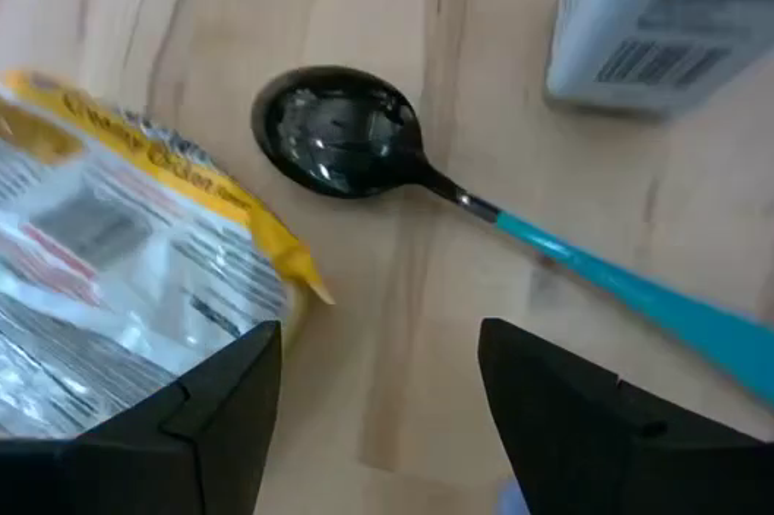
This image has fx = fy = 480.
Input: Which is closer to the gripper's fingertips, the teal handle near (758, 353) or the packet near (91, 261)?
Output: the packet
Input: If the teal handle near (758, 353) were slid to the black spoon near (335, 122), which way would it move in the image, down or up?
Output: up
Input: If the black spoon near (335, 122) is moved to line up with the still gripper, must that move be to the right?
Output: yes
